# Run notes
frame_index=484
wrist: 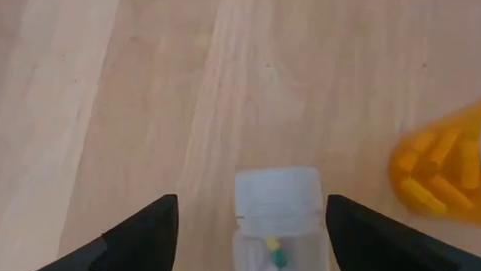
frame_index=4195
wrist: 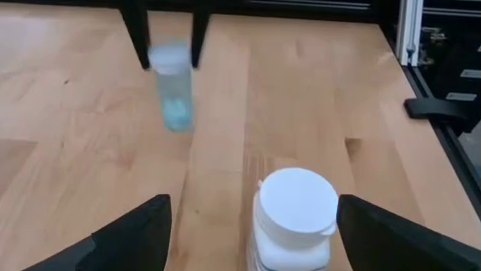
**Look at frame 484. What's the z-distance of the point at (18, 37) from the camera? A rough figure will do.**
~0.15 metres

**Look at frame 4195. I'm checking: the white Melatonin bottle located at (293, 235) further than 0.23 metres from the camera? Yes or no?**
No

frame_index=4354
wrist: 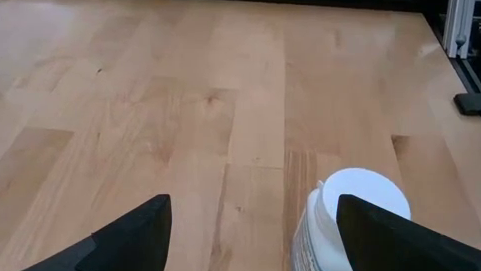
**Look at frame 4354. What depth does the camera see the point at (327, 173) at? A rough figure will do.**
~0.26 metres

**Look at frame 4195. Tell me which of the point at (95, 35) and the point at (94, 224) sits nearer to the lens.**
The point at (94, 224)

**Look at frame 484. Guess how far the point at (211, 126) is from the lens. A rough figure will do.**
~0.14 metres

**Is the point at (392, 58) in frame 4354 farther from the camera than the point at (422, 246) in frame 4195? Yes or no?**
Yes

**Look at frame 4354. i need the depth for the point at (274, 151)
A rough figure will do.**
~0.28 metres

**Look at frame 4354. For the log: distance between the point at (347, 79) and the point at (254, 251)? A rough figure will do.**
~0.22 metres

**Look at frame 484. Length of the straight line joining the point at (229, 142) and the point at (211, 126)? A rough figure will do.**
~0.01 metres

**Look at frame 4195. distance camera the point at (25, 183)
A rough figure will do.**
~0.25 metres

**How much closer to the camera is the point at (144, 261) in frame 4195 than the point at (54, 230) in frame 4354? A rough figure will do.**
0.13 metres

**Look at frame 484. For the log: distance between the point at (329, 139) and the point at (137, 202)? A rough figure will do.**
~0.08 metres

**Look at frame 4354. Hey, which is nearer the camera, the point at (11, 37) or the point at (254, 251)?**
The point at (254, 251)

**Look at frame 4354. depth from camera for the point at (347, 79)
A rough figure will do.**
~0.35 metres

